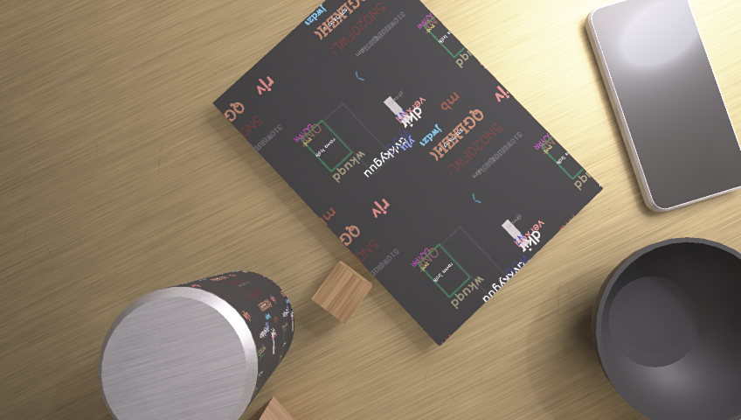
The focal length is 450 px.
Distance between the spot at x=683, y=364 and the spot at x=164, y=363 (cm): 32
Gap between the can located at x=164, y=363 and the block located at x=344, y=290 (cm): 2
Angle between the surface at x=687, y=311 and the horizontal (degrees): 3
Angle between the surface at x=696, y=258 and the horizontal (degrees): 58
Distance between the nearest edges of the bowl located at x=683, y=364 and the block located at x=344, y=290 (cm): 14
